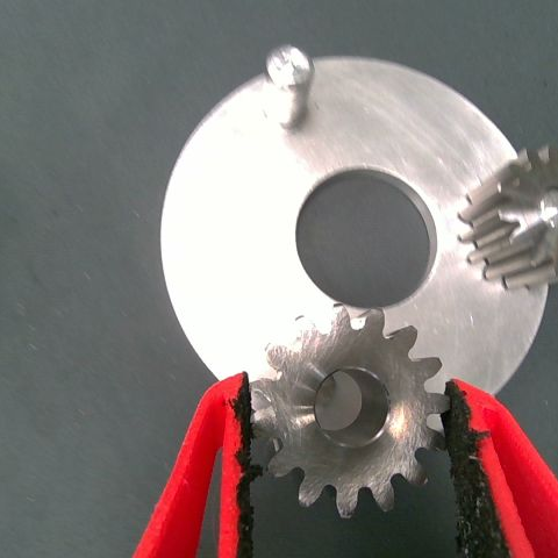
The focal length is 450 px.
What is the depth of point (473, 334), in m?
0.15
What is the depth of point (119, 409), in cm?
13.9
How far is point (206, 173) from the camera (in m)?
0.15
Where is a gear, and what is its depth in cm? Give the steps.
Pixel: (355, 456)
Edges: (256, 426), (441, 394)
Size in pixels = √((441 − 256)² + (426 − 394)²) = 188 px
True size ≈ 3.8 cm
Distance from the camera = focal length × true size / size in pixels = 450 × 3.8 / 188 = 9.1 cm
